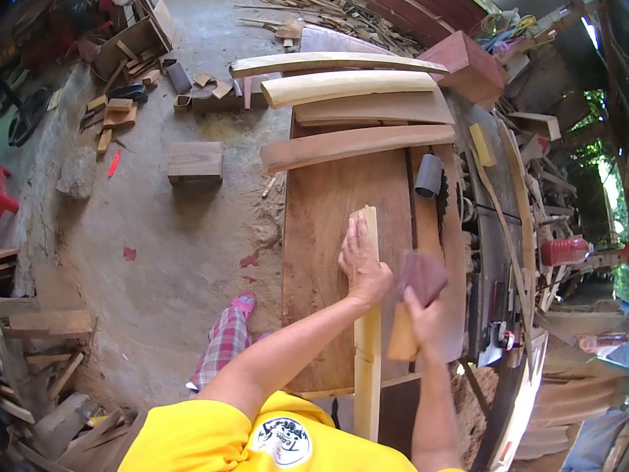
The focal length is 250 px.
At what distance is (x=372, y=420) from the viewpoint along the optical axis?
375 mm

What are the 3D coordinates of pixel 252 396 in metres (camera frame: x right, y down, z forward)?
(-0.070, 0.179, 0.234)

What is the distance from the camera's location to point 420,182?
21.67 inches

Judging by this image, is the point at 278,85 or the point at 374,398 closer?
the point at 374,398

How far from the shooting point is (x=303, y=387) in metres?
0.41

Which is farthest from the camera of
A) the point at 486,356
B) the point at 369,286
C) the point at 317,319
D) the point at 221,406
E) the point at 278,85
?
the point at 486,356

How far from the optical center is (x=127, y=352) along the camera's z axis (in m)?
0.98

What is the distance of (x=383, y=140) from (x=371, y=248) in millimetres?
271

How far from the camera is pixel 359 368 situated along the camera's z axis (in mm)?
436

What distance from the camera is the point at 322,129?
1.647 feet

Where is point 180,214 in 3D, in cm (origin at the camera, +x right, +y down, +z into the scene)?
(-69.7, -11.4, 118.2)

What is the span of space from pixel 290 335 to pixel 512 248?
875 mm

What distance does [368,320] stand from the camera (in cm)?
41.3

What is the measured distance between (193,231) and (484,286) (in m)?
1.31

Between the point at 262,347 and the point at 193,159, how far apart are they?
42.29 inches

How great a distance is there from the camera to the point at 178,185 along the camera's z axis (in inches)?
47.03

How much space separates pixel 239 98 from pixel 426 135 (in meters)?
1.22

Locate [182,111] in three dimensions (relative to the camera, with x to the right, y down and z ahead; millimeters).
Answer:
(-821, -768, 1271)

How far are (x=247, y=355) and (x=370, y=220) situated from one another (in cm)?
29.6

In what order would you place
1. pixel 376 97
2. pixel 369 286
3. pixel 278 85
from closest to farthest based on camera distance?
pixel 369 286, pixel 278 85, pixel 376 97

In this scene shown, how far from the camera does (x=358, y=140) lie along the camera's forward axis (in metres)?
0.50

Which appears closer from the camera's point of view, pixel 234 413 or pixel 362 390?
pixel 234 413

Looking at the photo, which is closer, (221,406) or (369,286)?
(221,406)
